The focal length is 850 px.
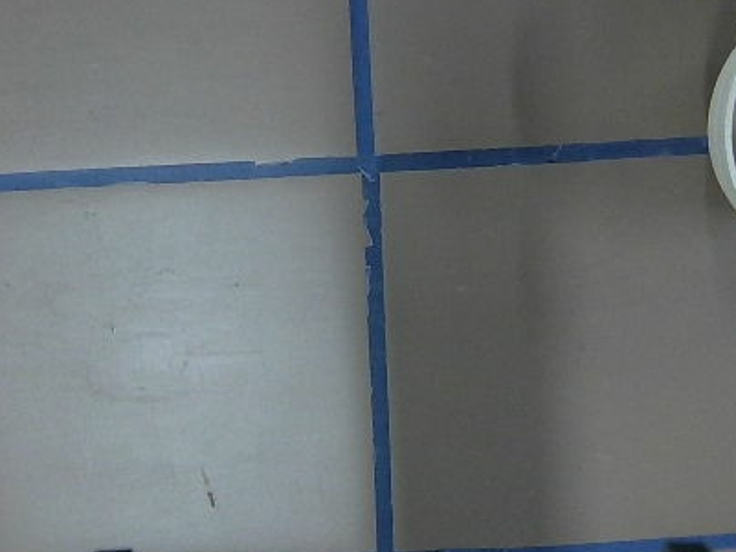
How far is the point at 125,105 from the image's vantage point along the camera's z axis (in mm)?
458

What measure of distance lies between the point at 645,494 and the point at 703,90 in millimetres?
236

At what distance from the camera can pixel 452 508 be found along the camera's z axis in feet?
1.685

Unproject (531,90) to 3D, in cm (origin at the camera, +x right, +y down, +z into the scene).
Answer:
(8.9, -10.1, 46.8)

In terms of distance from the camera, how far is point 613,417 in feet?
1.663

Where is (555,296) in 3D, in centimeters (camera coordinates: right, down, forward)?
(10.6, 1.1, 49.1)

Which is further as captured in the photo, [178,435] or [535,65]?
[178,435]

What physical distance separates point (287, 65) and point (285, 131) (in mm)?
36

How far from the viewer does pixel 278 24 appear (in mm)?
454

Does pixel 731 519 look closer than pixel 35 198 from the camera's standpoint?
No

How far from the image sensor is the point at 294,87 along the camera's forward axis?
461mm

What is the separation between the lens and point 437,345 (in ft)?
1.619

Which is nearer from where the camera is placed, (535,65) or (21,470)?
(535,65)

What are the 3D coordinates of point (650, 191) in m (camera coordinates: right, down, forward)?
(0.157, -0.047, 0.482)

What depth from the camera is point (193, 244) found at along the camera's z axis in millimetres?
475

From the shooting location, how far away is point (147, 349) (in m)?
0.486

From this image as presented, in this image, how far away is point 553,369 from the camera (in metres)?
0.499

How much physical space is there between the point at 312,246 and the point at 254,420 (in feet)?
0.358

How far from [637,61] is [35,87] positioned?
0.328m

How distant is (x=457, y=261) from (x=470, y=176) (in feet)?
0.158

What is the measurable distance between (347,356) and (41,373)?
0.178m
